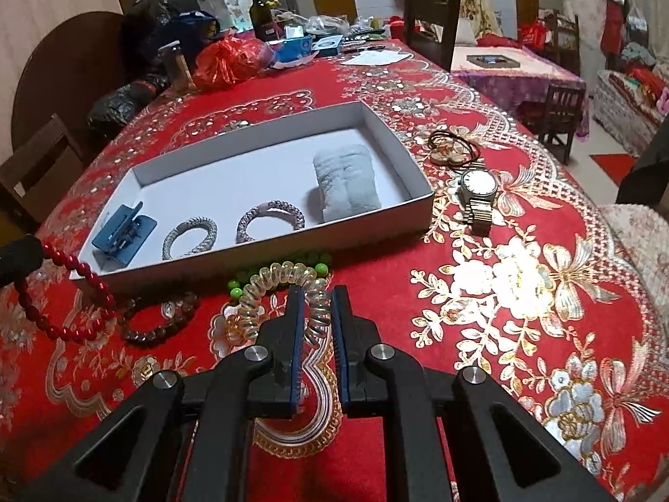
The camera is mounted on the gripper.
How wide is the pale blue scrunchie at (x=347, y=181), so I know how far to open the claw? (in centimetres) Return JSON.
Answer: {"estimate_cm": 4.7}
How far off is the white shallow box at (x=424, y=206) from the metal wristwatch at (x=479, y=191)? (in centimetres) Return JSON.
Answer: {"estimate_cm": 6.5}
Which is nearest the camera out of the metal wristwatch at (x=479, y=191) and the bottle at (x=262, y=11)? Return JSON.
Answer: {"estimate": "metal wristwatch"}
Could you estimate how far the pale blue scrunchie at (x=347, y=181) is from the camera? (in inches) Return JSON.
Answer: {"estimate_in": 8.9}
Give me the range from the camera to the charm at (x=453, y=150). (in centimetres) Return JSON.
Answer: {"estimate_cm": 29.1}
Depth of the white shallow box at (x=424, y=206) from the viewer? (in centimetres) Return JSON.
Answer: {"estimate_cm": 20.5}
